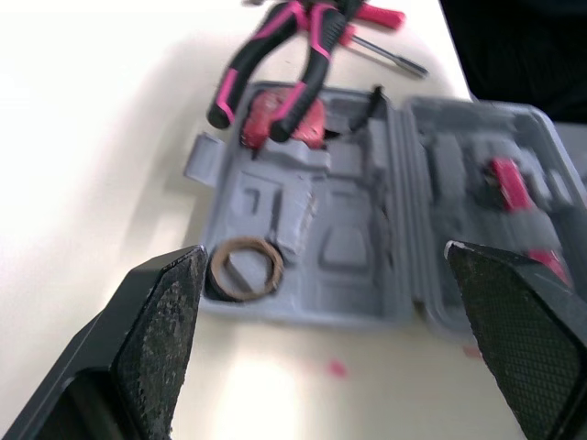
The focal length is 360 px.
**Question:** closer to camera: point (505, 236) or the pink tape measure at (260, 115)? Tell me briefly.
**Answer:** For point (505, 236) versus the pink tape measure at (260, 115), closer to the camera is point (505, 236).

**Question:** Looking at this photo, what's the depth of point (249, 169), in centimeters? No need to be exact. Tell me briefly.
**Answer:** Relative to the camera, point (249, 169) sits at a depth of 26 cm.

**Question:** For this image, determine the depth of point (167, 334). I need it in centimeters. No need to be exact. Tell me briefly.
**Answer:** The range from the camera to point (167, 334) is 7 cm.

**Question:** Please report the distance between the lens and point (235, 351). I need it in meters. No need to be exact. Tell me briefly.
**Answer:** The distance from the camera to point (235, 351) is 0.19 m.

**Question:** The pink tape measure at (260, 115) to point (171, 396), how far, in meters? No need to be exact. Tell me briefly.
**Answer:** Point (171, 396) lies at a distance from the pink tape measure at (260, 115) of about 0.22 m.

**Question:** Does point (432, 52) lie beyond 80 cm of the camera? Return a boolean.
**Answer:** false

